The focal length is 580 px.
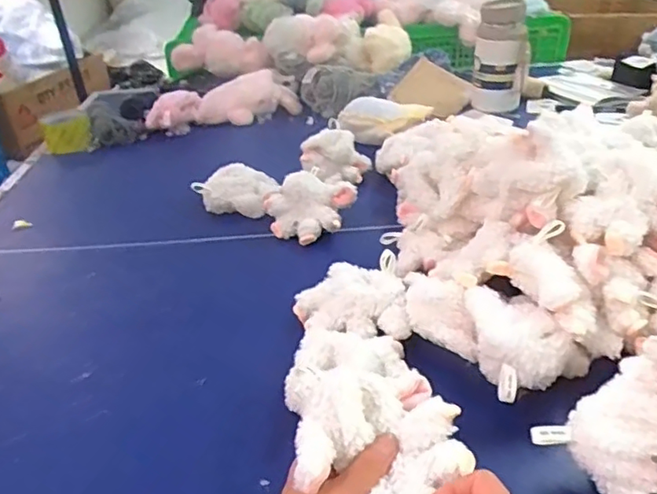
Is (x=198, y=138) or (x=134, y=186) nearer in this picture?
(x=134, y=186)

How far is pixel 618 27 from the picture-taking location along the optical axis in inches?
72.85

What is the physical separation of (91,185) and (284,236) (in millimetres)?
399

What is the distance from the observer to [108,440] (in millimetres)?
536

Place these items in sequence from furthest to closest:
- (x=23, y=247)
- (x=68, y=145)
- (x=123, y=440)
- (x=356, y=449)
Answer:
(x=68, y=145), (x=23, y=247), (x=123, y=440), (x=356, y=449)

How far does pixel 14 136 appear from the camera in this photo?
2362 mm

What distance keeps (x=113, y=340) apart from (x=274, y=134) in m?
0.660

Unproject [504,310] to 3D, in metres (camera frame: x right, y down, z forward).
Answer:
(0.164, 0.059, 0.540)

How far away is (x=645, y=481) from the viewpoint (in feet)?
1.355

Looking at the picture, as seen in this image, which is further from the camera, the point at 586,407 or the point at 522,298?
the point at 522,298

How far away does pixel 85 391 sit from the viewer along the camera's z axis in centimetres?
57.5

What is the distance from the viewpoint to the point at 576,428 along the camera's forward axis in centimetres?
44.6

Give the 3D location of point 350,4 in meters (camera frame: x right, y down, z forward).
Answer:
(0.051, -0.574, 1.376)

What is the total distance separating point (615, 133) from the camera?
660 millimetres

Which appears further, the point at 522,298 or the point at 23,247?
the point at 23,247

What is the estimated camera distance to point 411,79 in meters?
1.193

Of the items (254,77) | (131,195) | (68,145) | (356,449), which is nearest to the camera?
(356,449)

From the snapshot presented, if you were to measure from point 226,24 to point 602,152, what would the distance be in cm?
103.3

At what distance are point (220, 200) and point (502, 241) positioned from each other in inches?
17.10

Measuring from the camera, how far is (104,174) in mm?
1022

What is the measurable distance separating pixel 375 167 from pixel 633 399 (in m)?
0.589

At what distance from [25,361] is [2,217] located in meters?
0.342

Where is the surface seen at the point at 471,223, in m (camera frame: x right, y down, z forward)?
(0.169, -0.028, 0.686)
